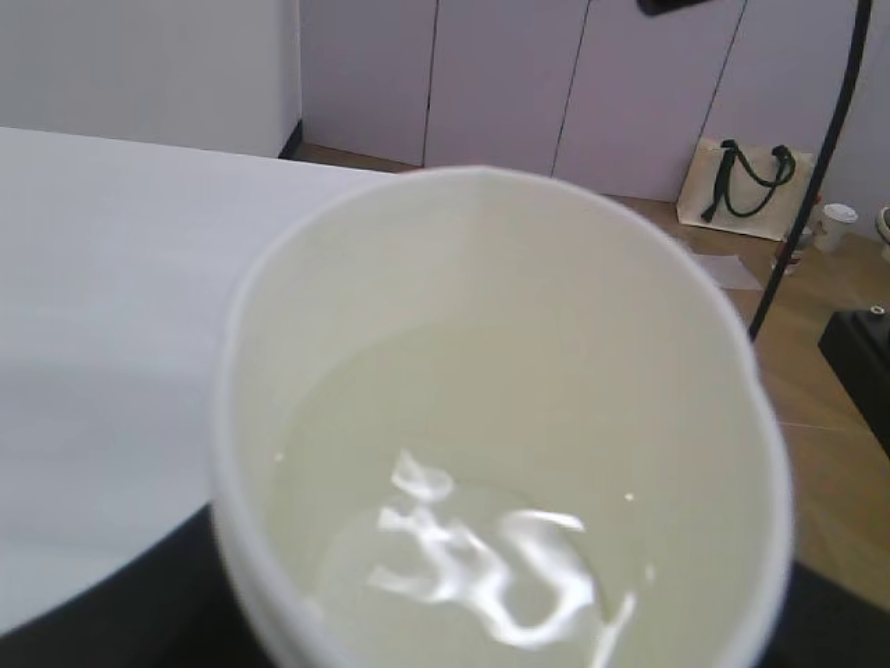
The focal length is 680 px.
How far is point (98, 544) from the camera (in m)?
0.232
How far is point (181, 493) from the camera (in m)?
0.253
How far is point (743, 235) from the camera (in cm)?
214.0
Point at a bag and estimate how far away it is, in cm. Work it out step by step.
Pixel: (746, 191)
Edges: (737, 231), (751, 146)
Apparent size = √((751 - 737)² + (231 - 146)²) = 86 px
Physical size ≈ 26.4 cm
Depth = focal length × physical size / apparent size = 680 × 26.4 / 86 = 208.7 cm
